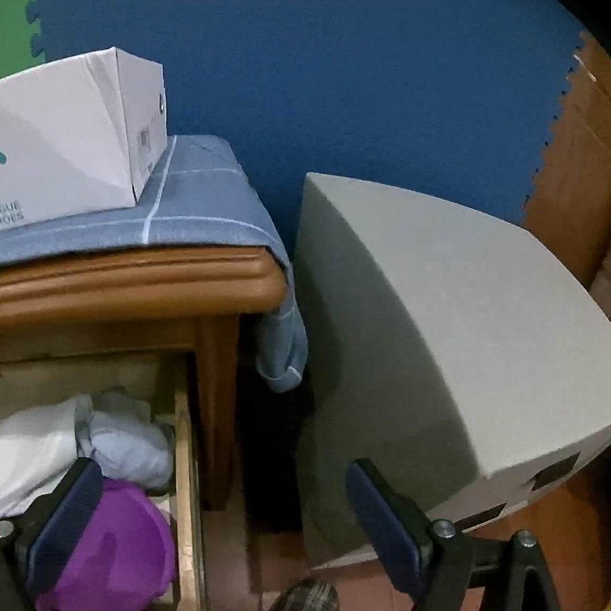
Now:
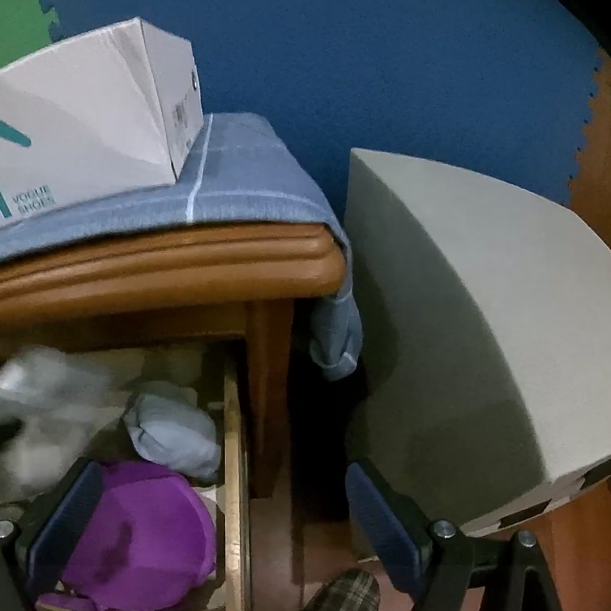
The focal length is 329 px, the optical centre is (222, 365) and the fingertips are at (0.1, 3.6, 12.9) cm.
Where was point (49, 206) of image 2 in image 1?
[18, 221]
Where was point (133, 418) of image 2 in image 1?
[86, 432]
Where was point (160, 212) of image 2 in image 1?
[119, 233]
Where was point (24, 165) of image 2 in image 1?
out of view
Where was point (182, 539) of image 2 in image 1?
[143, 547]
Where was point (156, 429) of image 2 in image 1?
[108, 444]
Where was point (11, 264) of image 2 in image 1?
out of view
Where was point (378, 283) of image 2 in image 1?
[324, 300]
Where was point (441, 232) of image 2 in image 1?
[384, 251]
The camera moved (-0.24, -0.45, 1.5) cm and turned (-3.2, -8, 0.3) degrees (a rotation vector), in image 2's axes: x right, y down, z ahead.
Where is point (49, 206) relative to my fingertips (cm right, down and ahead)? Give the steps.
In image 1: (18, 221)
Lens distortion: too large to triangulate
Estimated depth ≈ 18.1 cm
Right of the camera ≈ -11.7 cm
Down from the camera ≈ -10.8 cm
Offset = (right, down, depth) - fingertips = (-11.7, -10.8, 18.1) - (0.1, 3.6, 12.9) = (-11.8, -14.4, 5.2) cm
Is that point where the fingertips would close? no
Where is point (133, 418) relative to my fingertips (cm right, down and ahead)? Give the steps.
In image 1: (86, 432)
Lens distortion: too large to triangulate
Estimated depth ≈ 24.7 cm
Right of the camera ≈ -6.9 cm
Down from the camera ≈ 4.2 cm
Offset = (right, down, depth) - fingertips = (-6.9, 4.2, 24.7) - (0.1, 3.6, 12.9) = (-7.0, 0.6, 11.8) cm
Is that point where the fingertips would close? no
